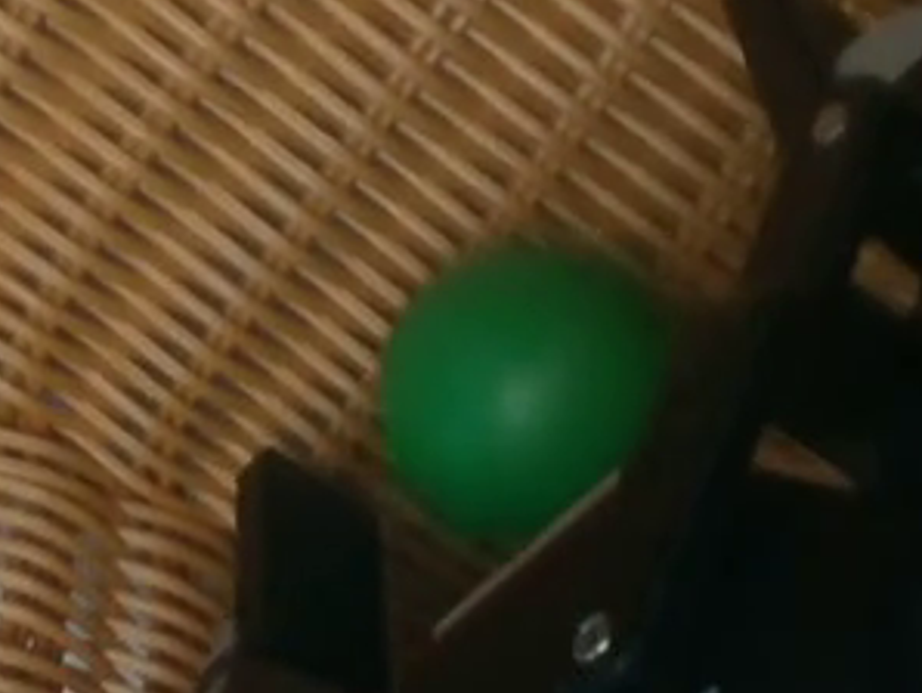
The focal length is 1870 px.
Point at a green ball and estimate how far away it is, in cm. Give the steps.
Pixel: (524, 388)
Edges: (406, 492), (629, 269)
Size in pixels = sqrt((629 - 406)^2 + (492 - 269)^2) = 315 px
Physical size: about 4.4 cm
Depth = focal length * physical size / size in pixels = 1870 * 4.4 / 315 = 26.1 cm
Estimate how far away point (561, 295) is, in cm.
25.6
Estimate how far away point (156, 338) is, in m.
0.295
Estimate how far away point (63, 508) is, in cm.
29.7
